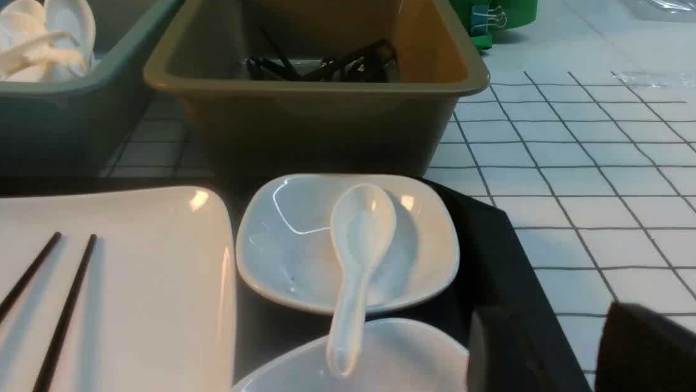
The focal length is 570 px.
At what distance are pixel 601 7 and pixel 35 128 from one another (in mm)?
782

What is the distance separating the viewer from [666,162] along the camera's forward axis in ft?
1.556

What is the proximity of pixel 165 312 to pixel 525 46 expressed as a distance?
1.845ft

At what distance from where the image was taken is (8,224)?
14.58 inches

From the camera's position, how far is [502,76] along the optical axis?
62.5 cm

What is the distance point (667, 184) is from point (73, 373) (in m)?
0.428

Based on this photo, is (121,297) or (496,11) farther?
(496,11)

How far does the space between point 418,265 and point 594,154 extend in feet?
0.775

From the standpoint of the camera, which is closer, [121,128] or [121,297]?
[121,297]

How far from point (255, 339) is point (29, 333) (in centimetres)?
11.7

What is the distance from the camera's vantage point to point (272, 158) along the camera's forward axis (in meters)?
0.412

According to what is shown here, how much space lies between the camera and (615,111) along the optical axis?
0.553 meters

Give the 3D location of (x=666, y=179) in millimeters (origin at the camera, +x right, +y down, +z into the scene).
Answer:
(251, -13, 451)

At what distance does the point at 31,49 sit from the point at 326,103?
0.241 m

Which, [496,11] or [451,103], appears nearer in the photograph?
[451,103]

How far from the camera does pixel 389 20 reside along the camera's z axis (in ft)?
2.016

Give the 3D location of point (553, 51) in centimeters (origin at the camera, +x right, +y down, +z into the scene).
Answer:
(24.9, -17.5, 69.3)

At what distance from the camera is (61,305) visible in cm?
31.6

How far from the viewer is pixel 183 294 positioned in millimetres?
323

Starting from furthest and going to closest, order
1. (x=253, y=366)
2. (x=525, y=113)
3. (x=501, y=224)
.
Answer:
(x=525, y=113) → (x=501, y=224) → (x=253, y=366)

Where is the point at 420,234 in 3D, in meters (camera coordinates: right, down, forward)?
(0.045, 0.024, 0.353)

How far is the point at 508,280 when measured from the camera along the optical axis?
0.310 meters

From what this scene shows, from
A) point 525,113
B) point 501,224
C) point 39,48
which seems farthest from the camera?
point 525,113
